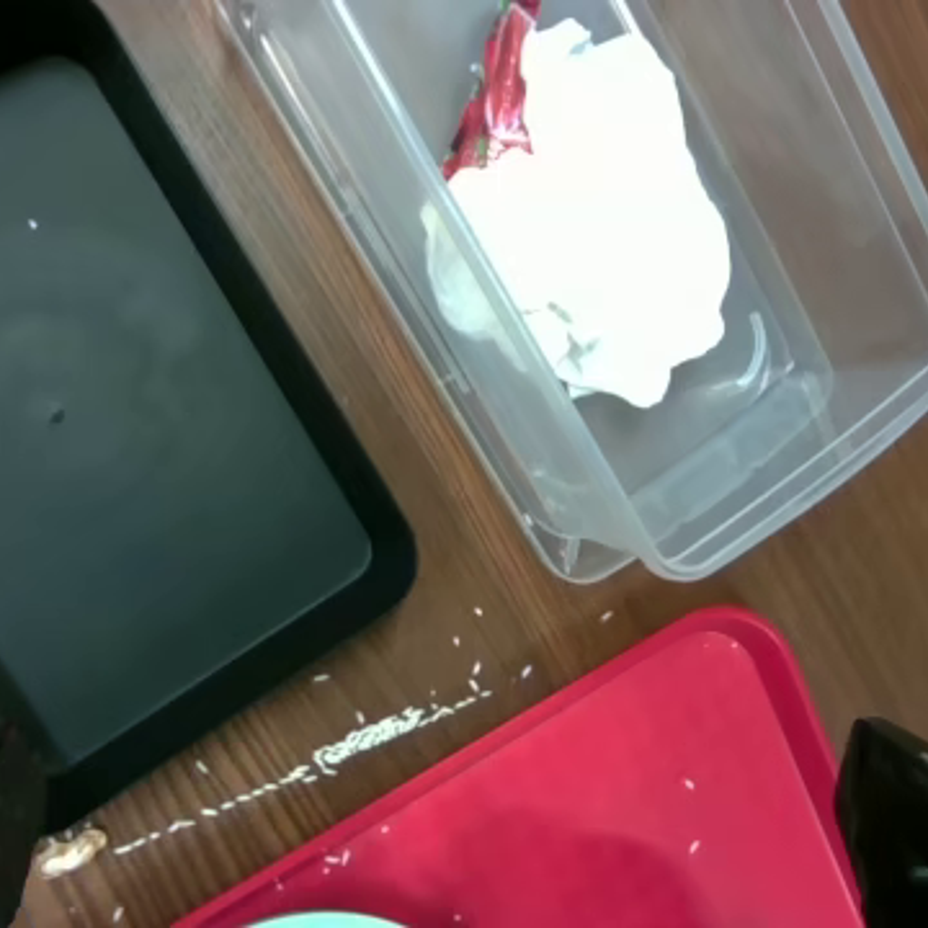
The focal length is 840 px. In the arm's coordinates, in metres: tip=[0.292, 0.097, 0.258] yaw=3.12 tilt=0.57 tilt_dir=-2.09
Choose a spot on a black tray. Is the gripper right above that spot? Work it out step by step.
Black tray: at (52, 473)
Going straight down, the gripper lands at: (244, 568)
Offset right in the image ≈ -0.075 m
Offset up in the image ≈ 0.038 m
Image right, in the arm's axes = (cos(yaw), sin(yaw)) = (cos(3.12), sin(3.12)) = (-1.000, 0.022)
Image up, in the arm's axes = (-sin(yaw), cos(yaw)) = (-0.022, -1.000)
Move = offset right · image right + offset up · image up = -0.075 · (-1.000, 0.022) + 0.038 · (-0.022, -1.000) = (0.074, -0.040) m
Target = tip + move = (0.292, 0.097) + (0.074, -0.040) = (0.366, 0.057) m
Length of the move = √(0.074² + (-0.040)²) = 0.084 m
Lined up (within 0.02 m)? 0.084 ≥ 0.02, so no
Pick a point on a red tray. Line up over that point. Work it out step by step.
Red tray: at (630, 810)
Going straight down, the gripper lands at: (244, 568)
Offset right in the image ≈ 0.185 m
Offset up in the image ≈ -0.120 m
Image right, in the arm's axes = (cos(yaw), sin(yaw)) = (cos(3.12), sin(3.12)) = (-1.000, 0.022)
Image up, in the arm's axes = (-sin(yaw), cos(yaw)) = (-0.022, -1.000)
Move = offset right · image right + offset up · image up = 0.185 · (-1.000, 0.022) + (-0.120) · (-0.022, -1.000) = (-0.182, 0.124) m
Target = tip + move = (0.292, 0.097) + (-0.182, 0.124) = (0.110, 0.221) m
Length of the move = √((-0.182)² + 0.124²) = 0.220 m
Lined up to begin with (within 0.02 m)? 0.220 ≥ 0.02, so no
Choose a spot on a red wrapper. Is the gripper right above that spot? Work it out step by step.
Red wrapper: at (493, 130)
Going straight down, the gripper lands at: (244, 568)
Offset right in the image ≈ 0.099 m
Offset up in the image ≈ 0.189 m
Image right, in the arm's axes = (cos(yaw), sin(yaw)) = (cos(3.12), sin(3.12)) = (-1.000, 0.022)
Image up, in the arm's axes = (-sin(yaw), cos(yaw)) = (-0.022, -1.000)
Move = offset right · image right + offset up · image up = 0.099 · (-1.000, 0.022) + 0.189 · (-0.022, -1.000) = (-0.103, -0.187) m
Target = tip + move = (0.292, 0.097) + (-0.103, -0.187) = (0.189, -0.090) m
Length of the move = √((-0.103)² + (-0.187)²) = 0.213 m
Lined up (within 0.02 m)? 0.213 ≥ 0.02, so no
